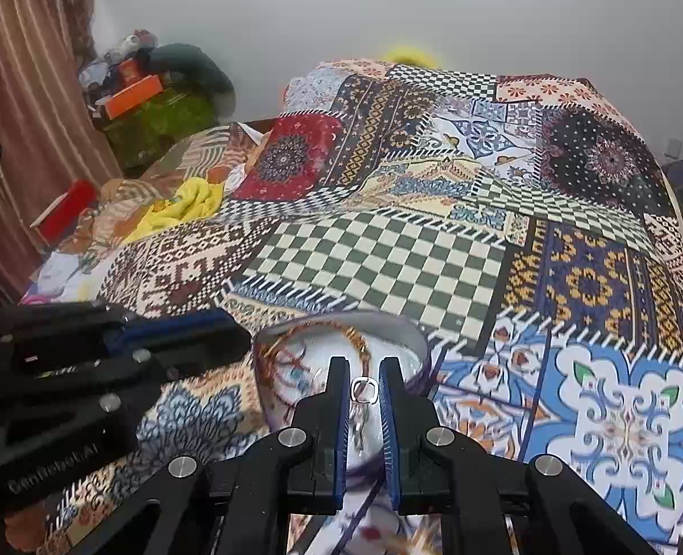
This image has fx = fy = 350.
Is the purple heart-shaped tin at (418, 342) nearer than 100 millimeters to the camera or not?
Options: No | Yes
No
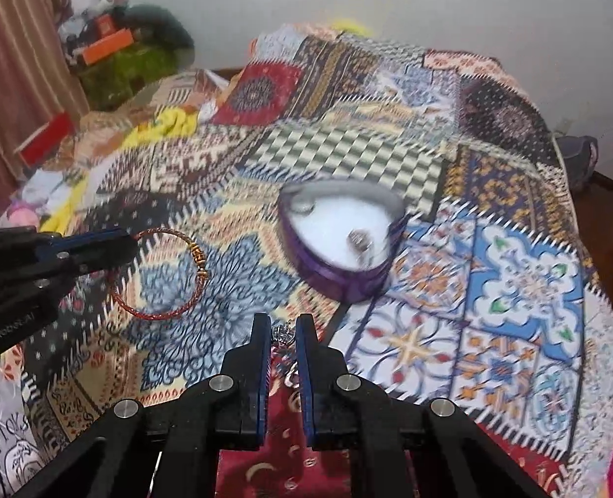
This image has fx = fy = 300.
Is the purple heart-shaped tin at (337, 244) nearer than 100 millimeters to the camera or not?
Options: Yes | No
No
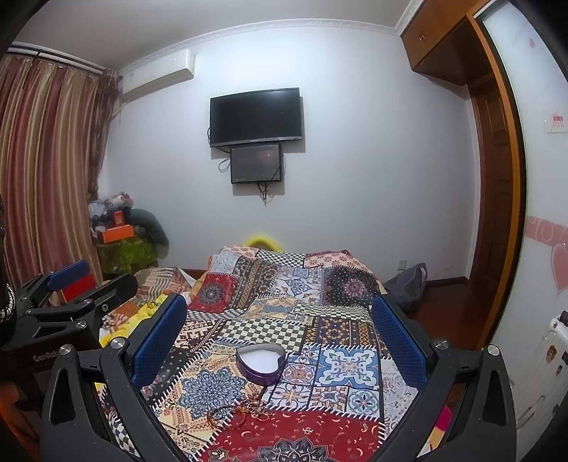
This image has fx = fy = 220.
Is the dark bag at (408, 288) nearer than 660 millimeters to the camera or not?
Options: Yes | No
No
